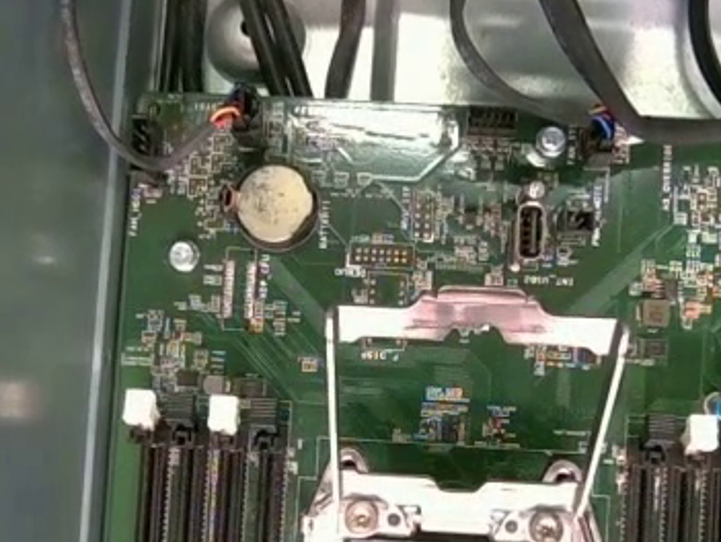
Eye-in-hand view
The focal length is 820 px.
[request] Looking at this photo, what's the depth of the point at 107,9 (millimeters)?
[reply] 212
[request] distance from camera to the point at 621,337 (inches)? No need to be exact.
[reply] 6
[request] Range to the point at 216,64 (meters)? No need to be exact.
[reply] 0.24
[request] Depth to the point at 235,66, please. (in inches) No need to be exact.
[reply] 10
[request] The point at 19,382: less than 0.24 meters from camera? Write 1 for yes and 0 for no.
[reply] 1
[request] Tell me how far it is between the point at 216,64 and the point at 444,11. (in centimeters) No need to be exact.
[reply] 7
